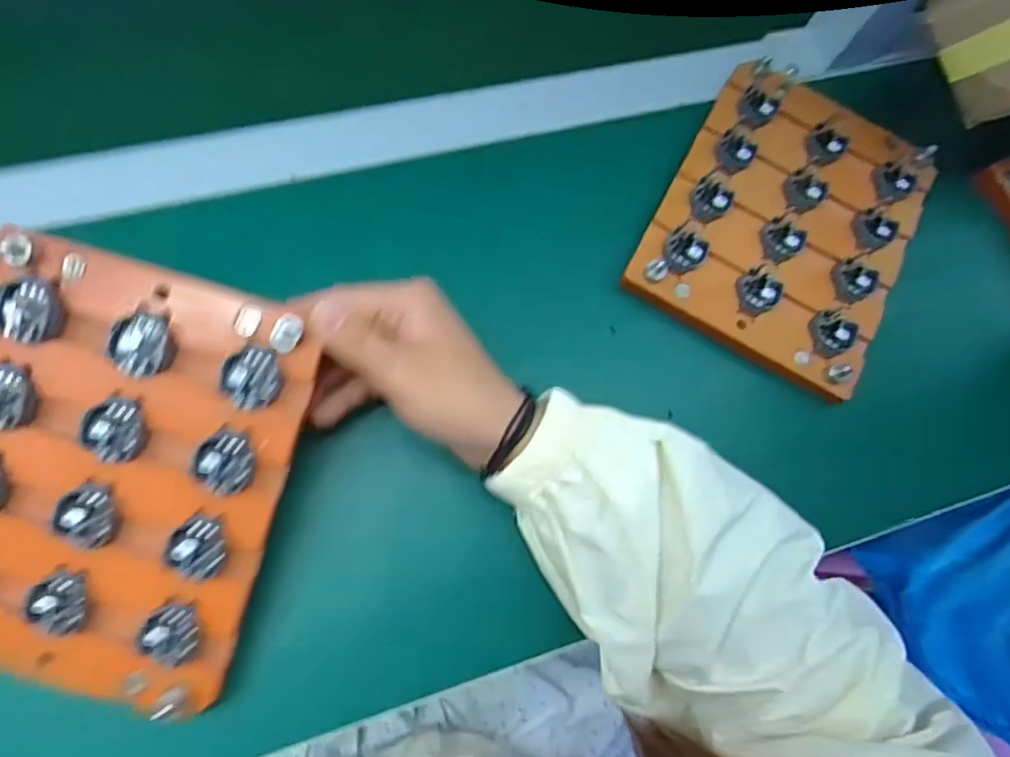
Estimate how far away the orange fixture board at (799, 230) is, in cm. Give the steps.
Edges: (855, 113), (732, 347)
Real size ≈ 16.5 cm
Size in the image = √((855 − 732)² + (347 − 113)²) = 264 px
Focal length ≈ 620 px
Depth = focal length × real size / size in the image = 620 × 16.5 / 264 = 38.8 cm
